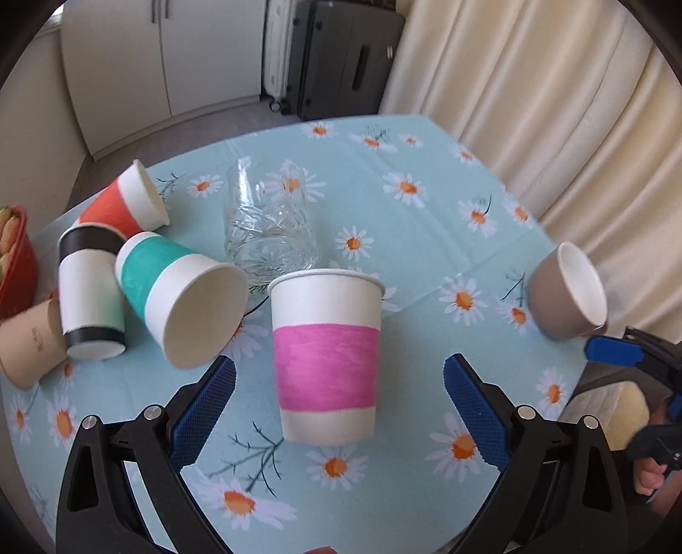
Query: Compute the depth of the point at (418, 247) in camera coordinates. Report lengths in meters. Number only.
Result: 0.250
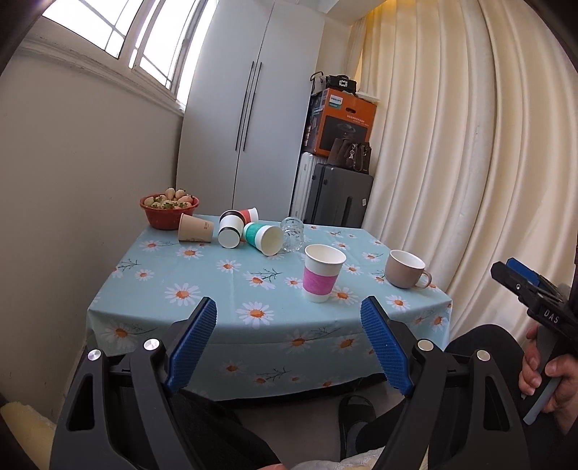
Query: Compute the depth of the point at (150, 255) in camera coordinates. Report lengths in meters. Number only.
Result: 0.424
